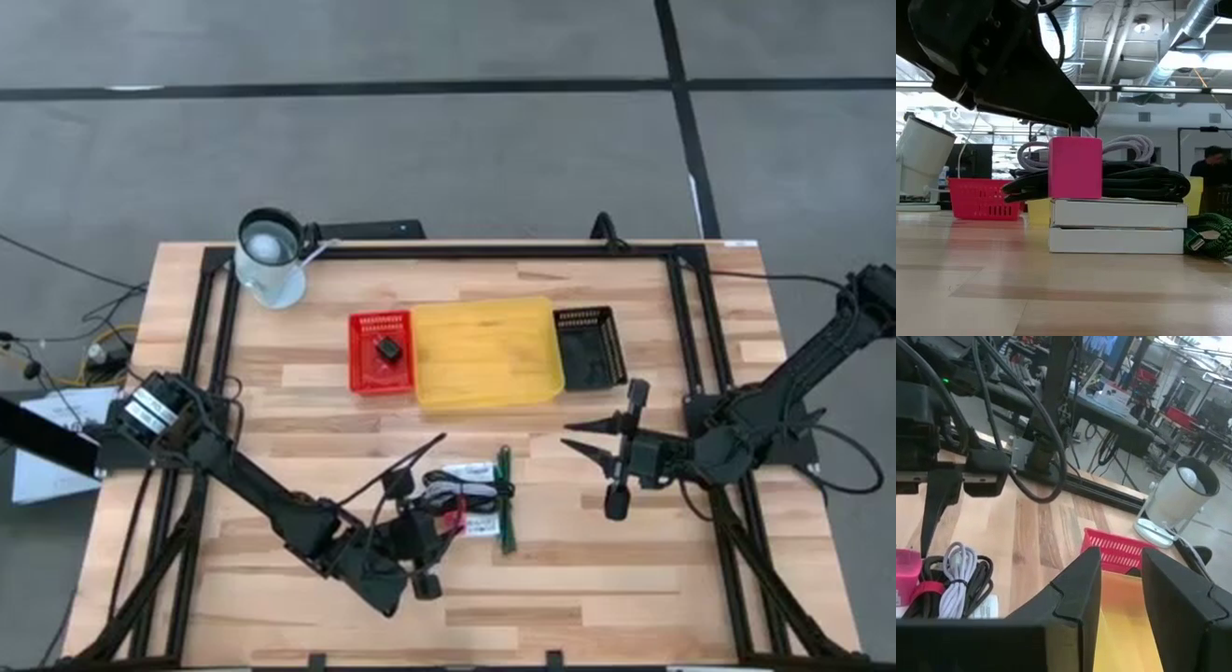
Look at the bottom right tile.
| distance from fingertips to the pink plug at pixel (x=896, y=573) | 0.231 meters |
